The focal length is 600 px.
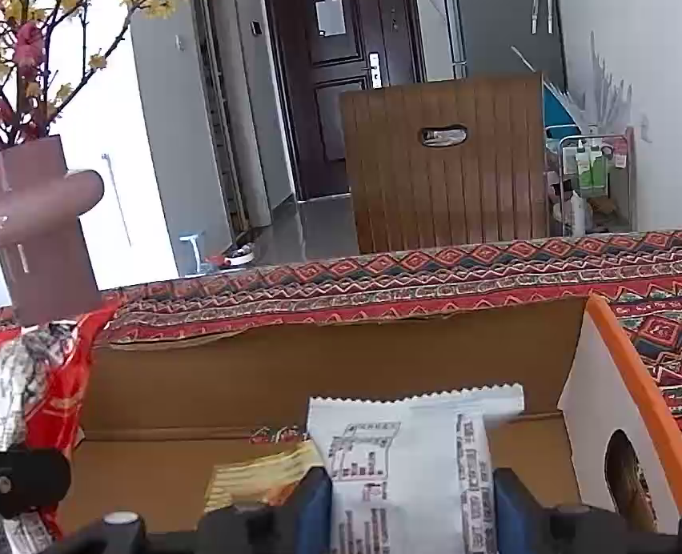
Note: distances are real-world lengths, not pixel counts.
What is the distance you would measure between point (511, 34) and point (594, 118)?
74.7cm

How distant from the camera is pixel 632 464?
7.30 inches

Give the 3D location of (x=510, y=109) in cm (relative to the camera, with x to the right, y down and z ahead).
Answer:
(31.0, -32.2, 106.3)

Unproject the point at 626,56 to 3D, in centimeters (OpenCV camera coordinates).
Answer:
(91.4, -75.7, 171.6)

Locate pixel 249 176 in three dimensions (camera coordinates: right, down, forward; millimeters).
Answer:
(-610, -666, 3883)

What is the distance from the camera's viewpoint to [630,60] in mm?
1676

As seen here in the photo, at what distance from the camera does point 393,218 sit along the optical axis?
1.164 metres

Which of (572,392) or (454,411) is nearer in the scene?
(454,411)

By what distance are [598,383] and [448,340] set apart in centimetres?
7.8

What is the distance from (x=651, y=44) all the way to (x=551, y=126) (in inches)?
28.08

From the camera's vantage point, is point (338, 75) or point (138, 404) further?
point (338, 75)

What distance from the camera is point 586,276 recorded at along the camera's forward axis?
0.483 metres

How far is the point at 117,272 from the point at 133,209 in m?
0.342

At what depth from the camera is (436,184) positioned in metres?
1.126

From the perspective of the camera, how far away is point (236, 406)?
12.79 inches

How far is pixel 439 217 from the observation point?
45.03 inches

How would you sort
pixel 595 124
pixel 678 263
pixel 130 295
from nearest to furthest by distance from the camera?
pixel 678 263 → pixel 130 295 → pixel 595 124

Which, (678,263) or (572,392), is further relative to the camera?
(678,263)

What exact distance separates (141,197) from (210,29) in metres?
1.415

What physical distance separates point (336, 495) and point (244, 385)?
200mm

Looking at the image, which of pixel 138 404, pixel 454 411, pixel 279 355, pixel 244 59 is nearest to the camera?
pixel 454 411

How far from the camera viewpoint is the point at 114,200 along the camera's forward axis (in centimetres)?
278.9

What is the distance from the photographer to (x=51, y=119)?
50.6 cm
